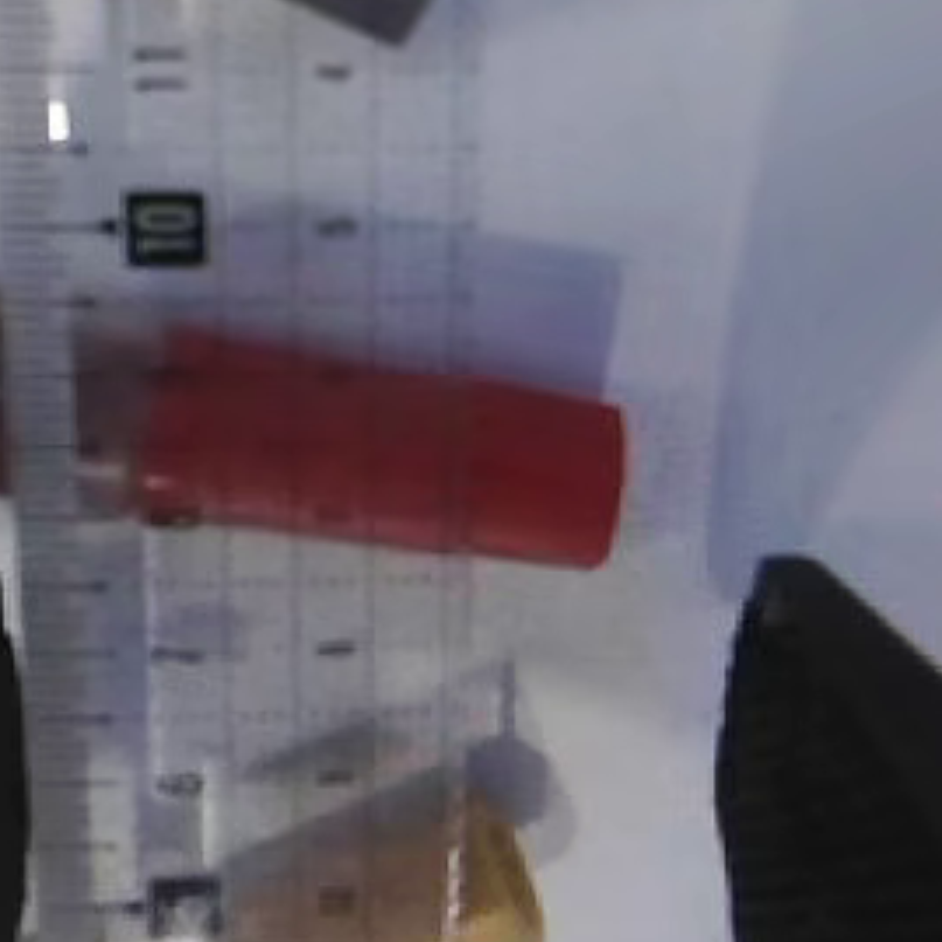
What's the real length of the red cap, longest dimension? 0.033 m
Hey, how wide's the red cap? 0.012 m
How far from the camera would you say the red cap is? 0.118 m
